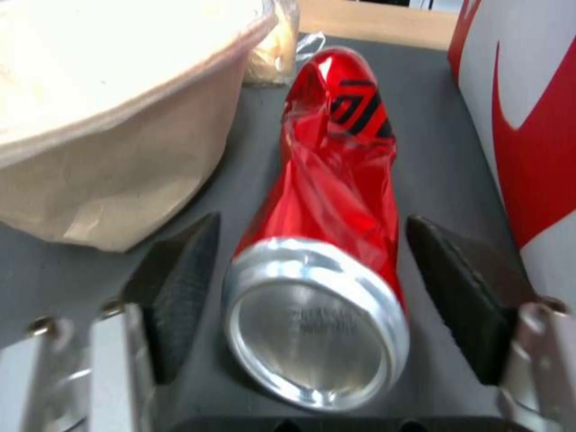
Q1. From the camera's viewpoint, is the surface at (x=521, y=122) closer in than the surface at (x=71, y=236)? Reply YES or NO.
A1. NO

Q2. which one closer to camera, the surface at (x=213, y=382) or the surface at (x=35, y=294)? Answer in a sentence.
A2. That would be the surface at (x=213, y=382).

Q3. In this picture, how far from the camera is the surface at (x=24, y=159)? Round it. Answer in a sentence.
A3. Its depth is about 8 cm.

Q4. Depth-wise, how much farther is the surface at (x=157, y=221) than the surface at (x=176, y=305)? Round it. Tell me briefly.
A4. About 5 cm further away.

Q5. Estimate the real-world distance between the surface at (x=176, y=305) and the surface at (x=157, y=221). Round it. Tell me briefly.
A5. About 6 cm.

